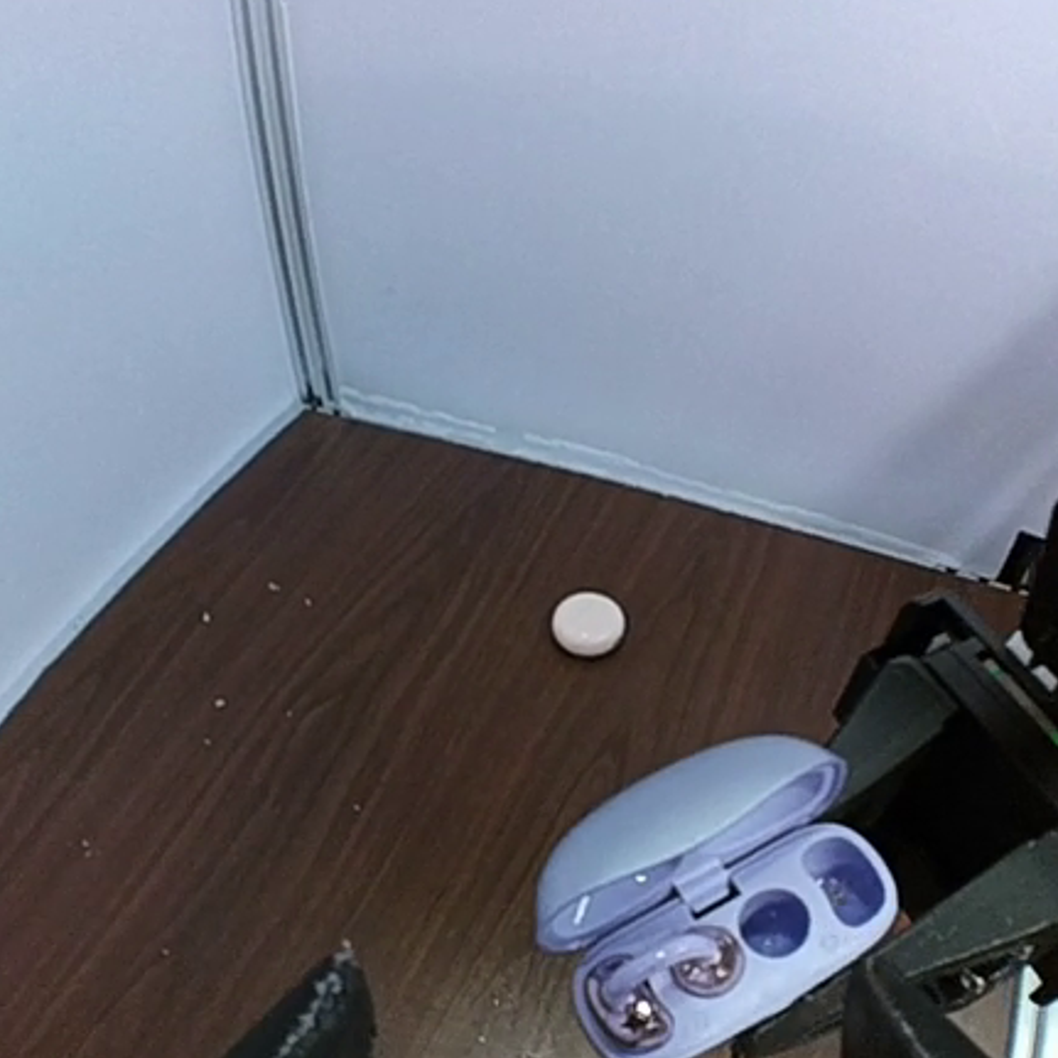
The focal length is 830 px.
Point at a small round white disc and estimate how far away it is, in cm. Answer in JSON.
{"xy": [590, 619], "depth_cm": 56.7}
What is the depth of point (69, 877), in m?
0.427
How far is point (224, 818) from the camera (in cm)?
46.6
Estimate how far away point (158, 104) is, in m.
0.519
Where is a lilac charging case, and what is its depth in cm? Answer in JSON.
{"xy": [710, 845], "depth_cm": 14.5}
